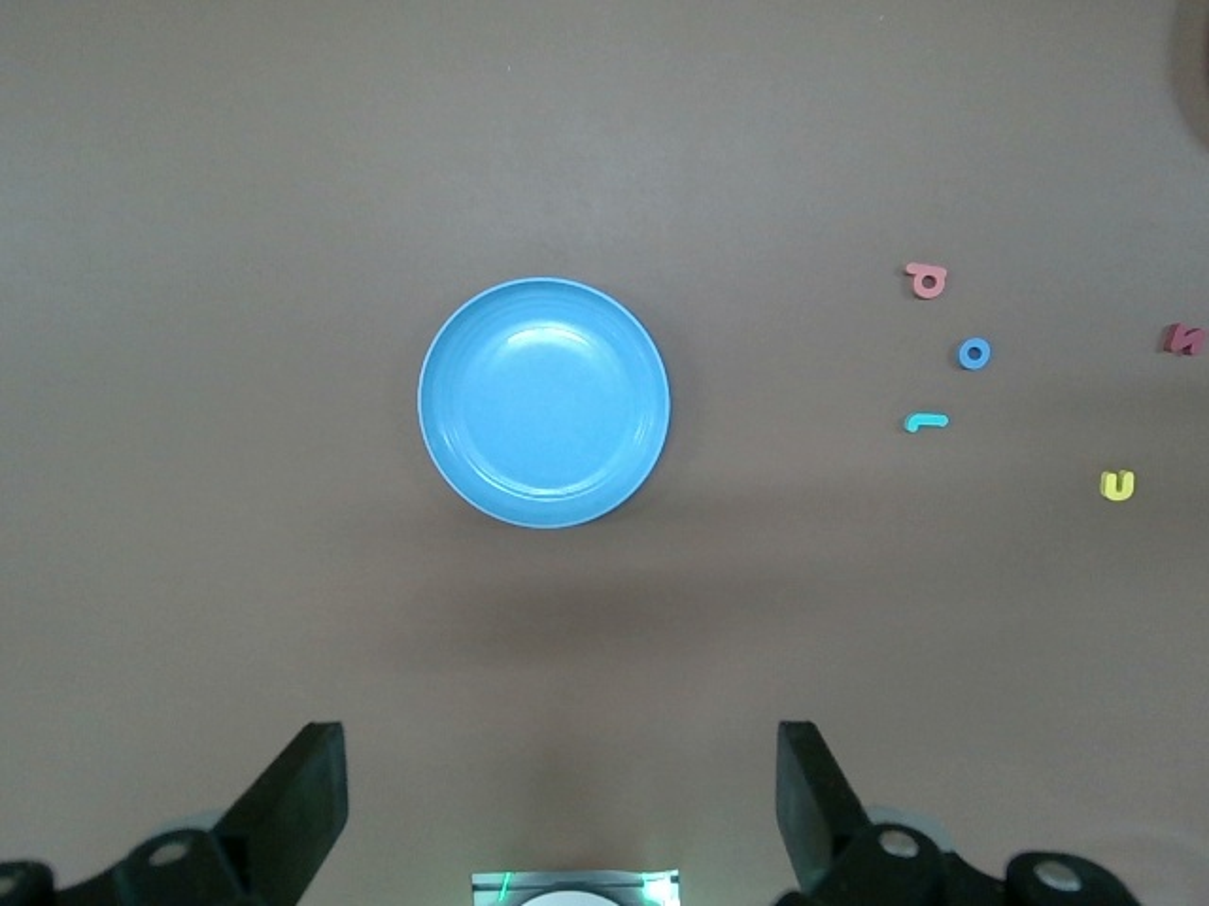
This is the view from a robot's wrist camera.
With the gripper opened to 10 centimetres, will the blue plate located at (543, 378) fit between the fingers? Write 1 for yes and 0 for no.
0
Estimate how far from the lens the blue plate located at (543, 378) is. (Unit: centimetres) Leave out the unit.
58.9
